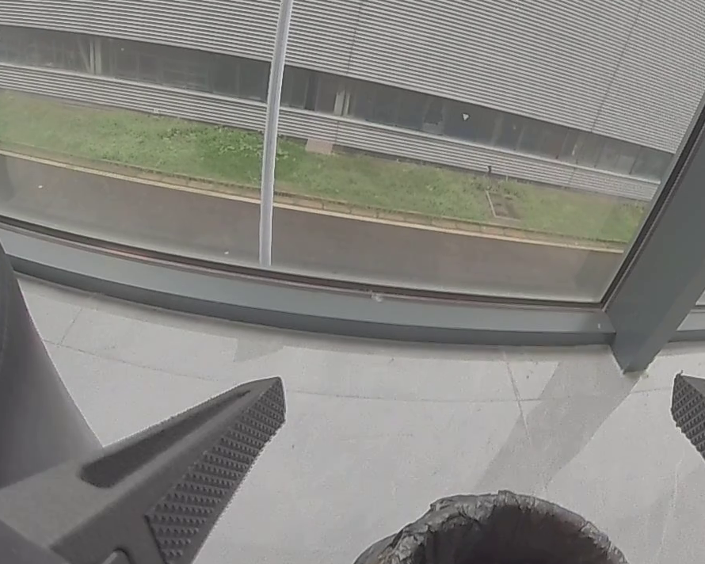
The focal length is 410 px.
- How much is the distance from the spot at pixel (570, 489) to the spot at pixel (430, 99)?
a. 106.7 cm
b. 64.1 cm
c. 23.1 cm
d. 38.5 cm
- b
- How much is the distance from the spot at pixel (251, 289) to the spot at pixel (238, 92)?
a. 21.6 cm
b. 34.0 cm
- b
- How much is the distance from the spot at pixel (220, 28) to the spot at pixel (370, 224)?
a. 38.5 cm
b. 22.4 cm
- a
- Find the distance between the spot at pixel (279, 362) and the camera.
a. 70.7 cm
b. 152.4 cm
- a
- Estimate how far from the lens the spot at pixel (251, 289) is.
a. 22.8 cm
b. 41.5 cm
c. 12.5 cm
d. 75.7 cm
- d
